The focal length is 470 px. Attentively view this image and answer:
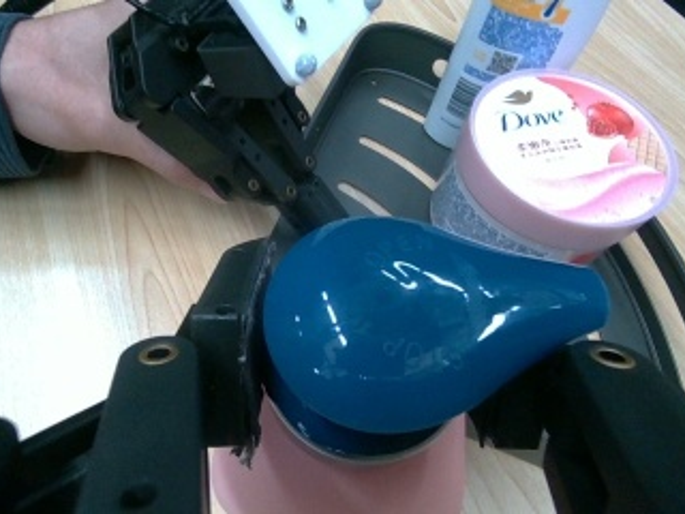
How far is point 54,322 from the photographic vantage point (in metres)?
0.219

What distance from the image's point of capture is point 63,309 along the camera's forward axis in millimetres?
223

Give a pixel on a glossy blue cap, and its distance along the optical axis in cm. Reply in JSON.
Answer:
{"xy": [424, 330], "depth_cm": 7.3}

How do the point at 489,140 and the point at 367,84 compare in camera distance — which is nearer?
the point at 489,140

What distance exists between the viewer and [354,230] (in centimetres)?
8.4

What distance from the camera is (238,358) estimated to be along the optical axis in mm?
76

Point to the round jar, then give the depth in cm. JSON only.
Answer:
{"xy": [564, 161], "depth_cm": 21.4}

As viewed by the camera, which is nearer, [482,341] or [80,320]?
[482,341]

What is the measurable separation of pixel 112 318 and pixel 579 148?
9.31 inches

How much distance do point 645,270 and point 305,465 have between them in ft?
0.812

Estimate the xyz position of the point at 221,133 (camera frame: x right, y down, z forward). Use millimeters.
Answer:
(-50, -50, 187)

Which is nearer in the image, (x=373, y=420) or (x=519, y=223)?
(x=373, y=420)

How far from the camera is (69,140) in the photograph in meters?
0.203

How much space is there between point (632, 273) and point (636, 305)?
1.8cm

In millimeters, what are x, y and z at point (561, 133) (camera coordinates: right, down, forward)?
(101, -57, 223)

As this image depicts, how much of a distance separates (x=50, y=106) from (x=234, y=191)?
3.46 inches

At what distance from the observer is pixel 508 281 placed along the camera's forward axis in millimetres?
77

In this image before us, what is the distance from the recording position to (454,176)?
9.36 inches

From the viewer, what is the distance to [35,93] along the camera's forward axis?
19.1cm
